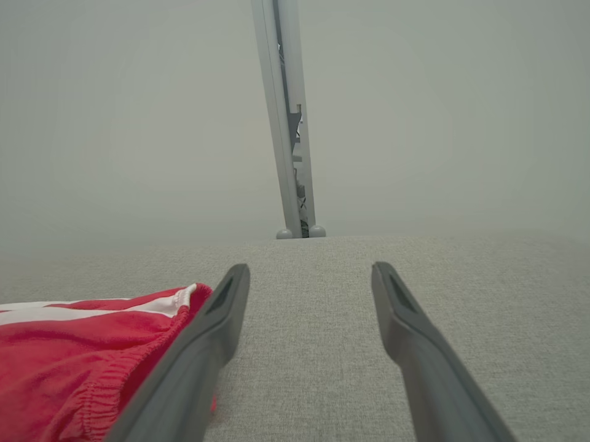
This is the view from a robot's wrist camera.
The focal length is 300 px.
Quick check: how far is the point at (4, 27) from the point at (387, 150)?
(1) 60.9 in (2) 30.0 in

2

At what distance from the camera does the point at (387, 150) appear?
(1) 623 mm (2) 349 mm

1

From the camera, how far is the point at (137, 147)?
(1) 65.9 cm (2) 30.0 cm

1

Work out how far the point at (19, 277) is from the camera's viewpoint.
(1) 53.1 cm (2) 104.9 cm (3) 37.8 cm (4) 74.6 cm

3

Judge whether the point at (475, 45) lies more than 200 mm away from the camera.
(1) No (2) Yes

2

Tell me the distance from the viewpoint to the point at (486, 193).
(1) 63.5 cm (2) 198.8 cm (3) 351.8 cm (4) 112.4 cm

1

